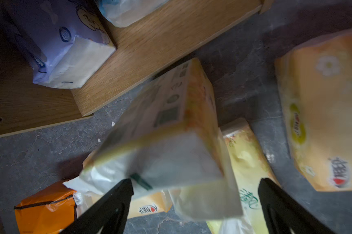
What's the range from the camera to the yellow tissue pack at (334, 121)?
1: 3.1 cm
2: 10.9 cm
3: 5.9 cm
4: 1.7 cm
2
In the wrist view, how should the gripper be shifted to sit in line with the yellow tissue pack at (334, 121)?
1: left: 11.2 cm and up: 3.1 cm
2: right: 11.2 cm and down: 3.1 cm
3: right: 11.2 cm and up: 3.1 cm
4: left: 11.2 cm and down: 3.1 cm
3
